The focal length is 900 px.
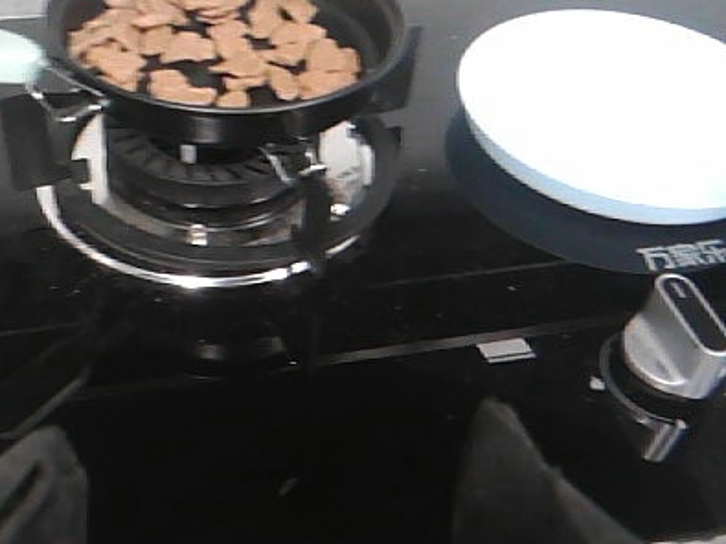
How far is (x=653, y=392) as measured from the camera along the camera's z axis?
15.22 inches

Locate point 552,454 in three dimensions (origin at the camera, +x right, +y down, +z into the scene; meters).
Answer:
(0.074, 0.072, 0.362)

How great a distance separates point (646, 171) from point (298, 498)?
0.274 m

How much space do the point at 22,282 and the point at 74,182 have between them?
0.056 metres

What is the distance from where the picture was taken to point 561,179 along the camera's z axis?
0.457 meters

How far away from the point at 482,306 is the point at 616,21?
0.249m

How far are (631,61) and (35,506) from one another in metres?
0.533

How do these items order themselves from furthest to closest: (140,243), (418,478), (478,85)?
1. (478,85)
2. (140,243)
3. (418,478)

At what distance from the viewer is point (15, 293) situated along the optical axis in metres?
0.394

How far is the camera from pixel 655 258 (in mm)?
452

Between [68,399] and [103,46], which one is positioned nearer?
[68,399]

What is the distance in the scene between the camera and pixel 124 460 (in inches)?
13.31

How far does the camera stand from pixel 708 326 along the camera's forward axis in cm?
37.3

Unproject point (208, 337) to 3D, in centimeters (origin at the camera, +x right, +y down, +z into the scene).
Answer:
(-6.7, 2.8, 38.7)

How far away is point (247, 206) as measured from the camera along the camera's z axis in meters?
0.418

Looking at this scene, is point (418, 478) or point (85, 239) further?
point (85, 239)

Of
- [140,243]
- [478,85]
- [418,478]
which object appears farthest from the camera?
[478,85]

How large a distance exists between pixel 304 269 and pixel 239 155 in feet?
0.202

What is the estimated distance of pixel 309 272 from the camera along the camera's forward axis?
417 millimetres

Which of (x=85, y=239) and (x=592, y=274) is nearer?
(x=85, y=239)

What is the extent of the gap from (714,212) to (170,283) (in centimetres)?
26.7

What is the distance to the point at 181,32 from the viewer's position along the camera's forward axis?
0.437 m

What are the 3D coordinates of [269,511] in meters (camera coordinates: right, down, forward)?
(-0.035, 0.089, 0.329)
